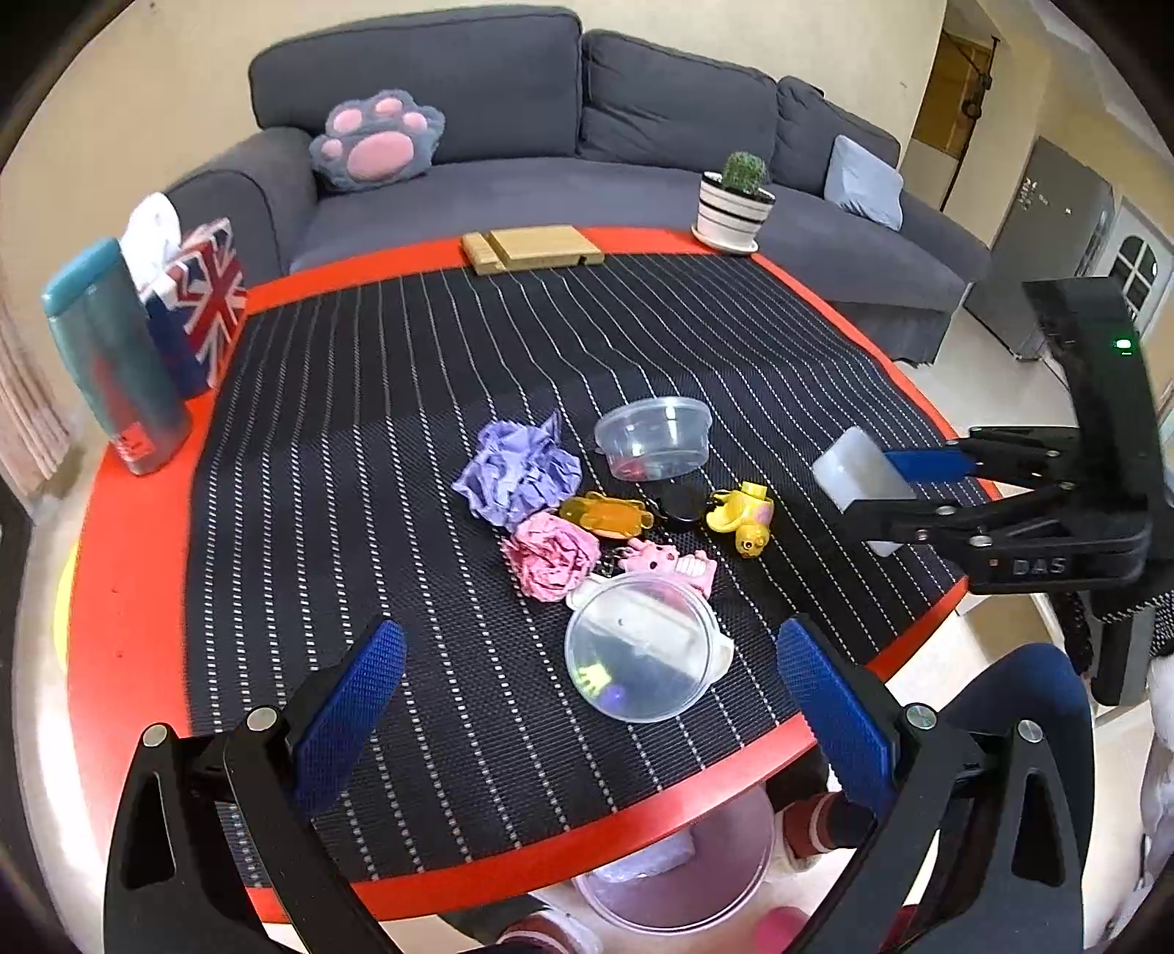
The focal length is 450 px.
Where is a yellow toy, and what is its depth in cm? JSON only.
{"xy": [743, 511], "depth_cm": 21.3}
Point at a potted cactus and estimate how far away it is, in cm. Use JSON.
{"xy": [735, 203], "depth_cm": 42.5}
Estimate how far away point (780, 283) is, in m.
0.460
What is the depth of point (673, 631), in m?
0.168
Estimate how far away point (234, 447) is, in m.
0.216
